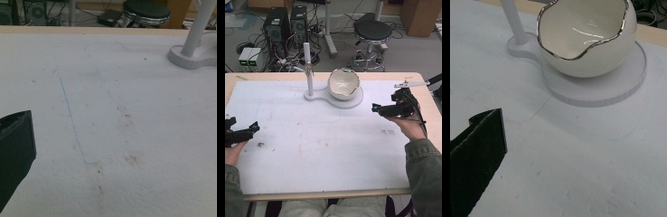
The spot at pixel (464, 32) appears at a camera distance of 44.8 cm.
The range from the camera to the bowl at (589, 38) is 31.0 cm.
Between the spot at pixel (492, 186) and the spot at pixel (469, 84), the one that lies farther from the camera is the spot at pixel (469, 84).
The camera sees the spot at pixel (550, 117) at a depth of 27.6 cm.
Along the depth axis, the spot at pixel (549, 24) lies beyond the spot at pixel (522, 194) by 6.5 cm.
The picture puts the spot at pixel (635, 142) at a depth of 23.2 cm.
